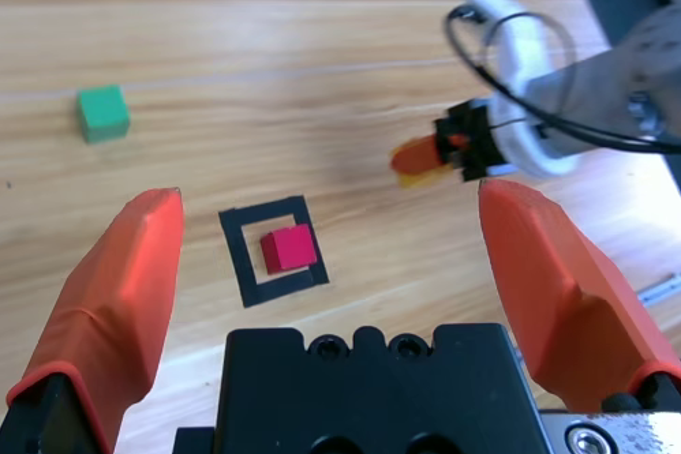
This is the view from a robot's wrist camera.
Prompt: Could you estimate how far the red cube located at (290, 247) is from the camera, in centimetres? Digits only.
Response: 54.3

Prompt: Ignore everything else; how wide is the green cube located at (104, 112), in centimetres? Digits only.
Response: 5.1

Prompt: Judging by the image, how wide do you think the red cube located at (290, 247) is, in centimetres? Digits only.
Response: 5.2

